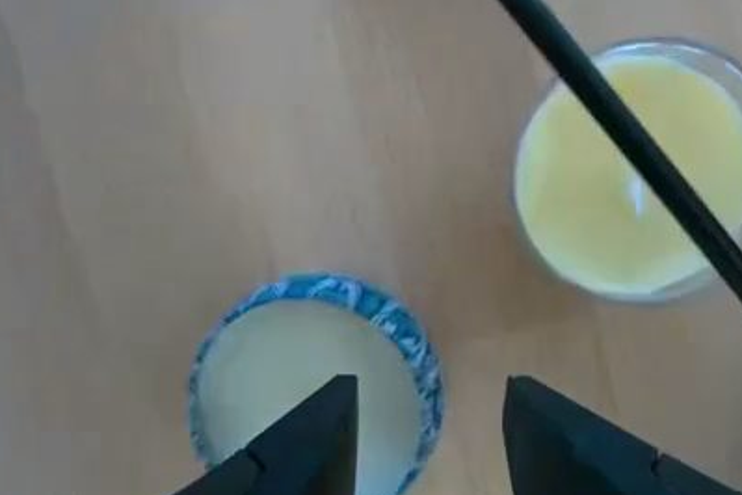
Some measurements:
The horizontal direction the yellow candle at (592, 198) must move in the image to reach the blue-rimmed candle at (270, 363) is left.
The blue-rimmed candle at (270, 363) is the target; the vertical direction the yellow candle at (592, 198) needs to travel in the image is down.
